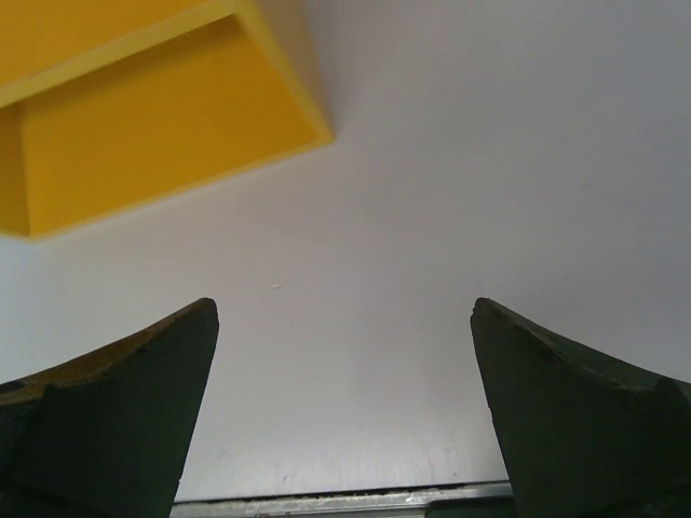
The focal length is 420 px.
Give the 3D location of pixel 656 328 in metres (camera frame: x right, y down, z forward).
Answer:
(0.232, 0.053, 0.315)

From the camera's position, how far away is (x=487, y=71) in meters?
0.37

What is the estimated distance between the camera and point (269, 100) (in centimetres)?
39.8

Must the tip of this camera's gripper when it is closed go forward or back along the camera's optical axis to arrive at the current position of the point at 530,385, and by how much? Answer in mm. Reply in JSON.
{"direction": "back", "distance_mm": 48}

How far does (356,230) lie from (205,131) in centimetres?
18.0

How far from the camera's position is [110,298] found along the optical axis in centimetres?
41.6

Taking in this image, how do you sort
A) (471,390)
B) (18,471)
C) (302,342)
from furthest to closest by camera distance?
(302,342)
(471,390)
(18,471)

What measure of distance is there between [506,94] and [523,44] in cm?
4.8

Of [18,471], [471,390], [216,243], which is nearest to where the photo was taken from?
[18,471]

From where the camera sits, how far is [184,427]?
118mm

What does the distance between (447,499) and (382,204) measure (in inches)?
9.61

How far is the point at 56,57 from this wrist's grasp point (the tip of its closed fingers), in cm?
21.4

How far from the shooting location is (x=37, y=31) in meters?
0.23

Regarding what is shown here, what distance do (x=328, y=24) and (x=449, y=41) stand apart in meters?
0.12

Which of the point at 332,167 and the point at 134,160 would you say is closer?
the point at 332,167

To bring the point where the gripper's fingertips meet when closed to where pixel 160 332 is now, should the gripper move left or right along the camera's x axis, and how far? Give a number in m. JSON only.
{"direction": "left", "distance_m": 0.047}

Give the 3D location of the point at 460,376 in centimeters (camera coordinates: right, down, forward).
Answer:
(9.0, 9.5, 33.9)

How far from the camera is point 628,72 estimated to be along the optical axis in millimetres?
346

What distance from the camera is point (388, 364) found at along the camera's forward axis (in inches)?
13.87

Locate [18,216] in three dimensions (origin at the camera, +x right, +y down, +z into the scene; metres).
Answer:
(-0.337, -0.043, 0.426)

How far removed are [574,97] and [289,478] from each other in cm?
40.2

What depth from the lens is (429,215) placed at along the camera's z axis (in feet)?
1.19

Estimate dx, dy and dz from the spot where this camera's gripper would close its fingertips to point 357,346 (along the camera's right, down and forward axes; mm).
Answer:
(9, 58, 210)

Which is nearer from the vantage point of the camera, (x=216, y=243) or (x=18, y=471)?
(x=18, y=471)

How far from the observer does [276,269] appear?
1.261 ft

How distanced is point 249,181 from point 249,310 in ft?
0.40
